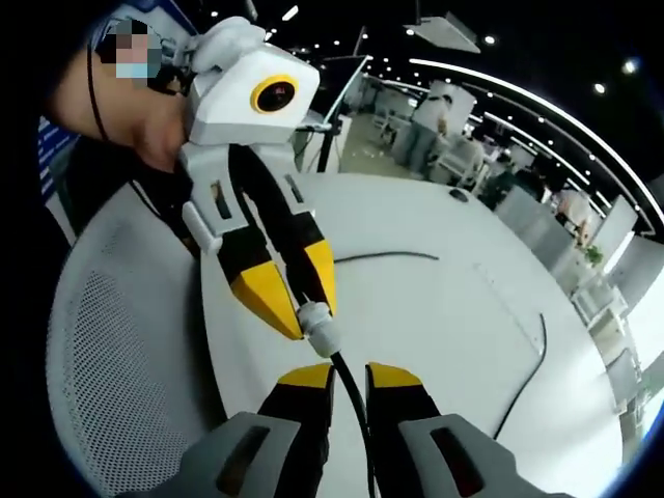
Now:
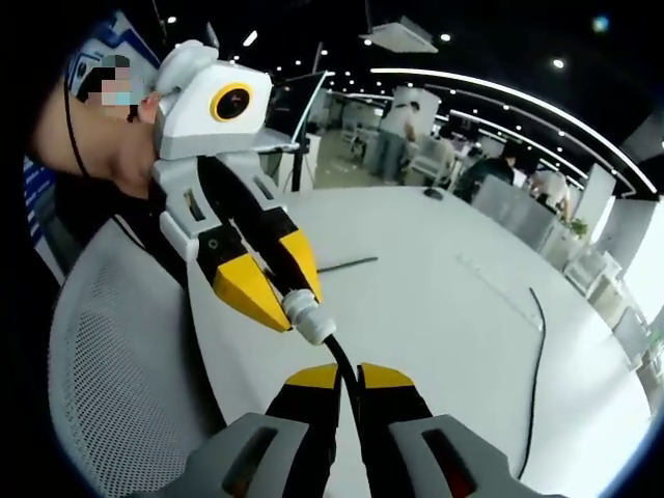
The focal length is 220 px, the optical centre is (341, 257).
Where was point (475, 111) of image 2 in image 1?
[510, 118]
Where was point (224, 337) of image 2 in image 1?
[232, 316]
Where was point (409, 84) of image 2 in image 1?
[446, 80]
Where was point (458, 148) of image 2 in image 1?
[487, 152]
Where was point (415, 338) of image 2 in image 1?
[420, 343]
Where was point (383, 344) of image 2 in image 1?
[388, 344]
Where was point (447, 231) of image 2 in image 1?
[467, 237]
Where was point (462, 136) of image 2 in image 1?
[493, 140]
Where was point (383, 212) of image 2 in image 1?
[406, 206]
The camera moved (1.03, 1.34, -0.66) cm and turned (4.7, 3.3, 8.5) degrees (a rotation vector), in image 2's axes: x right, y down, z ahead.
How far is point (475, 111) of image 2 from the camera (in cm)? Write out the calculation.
Same point in image 1: (510, 118)
Lens distortion: too large to triangulate
Depth ≈ 347.1 cm
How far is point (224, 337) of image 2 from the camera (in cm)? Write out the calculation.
Same point in image 1: (232, 316)
Lens distortion: too large to triangulate
Depth ≈ 24.4 cm
